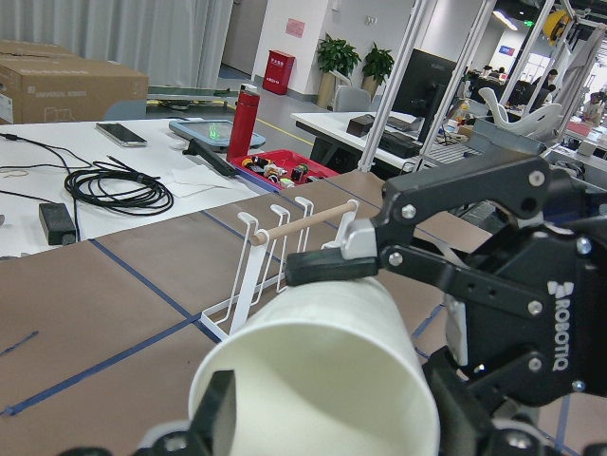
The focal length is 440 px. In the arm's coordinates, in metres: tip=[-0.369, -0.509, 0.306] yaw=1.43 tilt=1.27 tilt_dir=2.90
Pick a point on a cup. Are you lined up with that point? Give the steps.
Cup: pixel (323, 361)
Spot straight below the gripper: (340, 387)
Gap right in the picture: about -0.001 m
Gap up in the picture: about 0.027 m
Picture right, in the arm's axes = (cos(yaw), sin(yaw)) = (cos(1.43), sin(1.43)) = (0.140, 0.990)
Picture up, in the arm's axes = (-sin(yaw), cos(yaw)) = (-0.990, 0.140)
Move = gap right * picture right + gap up * picture up = -0.001 * (0.140, 0.990) + 0.027 * (-0.990, 0.140) = (-0.027, 0.003) m
New position = tip + move = (-0.369, -0.509) + (-0.027, 0.003) = (-0.396, -0.506) m
Length of the move = sqrt((-0.027)^2 + 0.003^2) = 0.027 m
Lined up (within 0.02 m)? 0.027 >= 0.02, so no
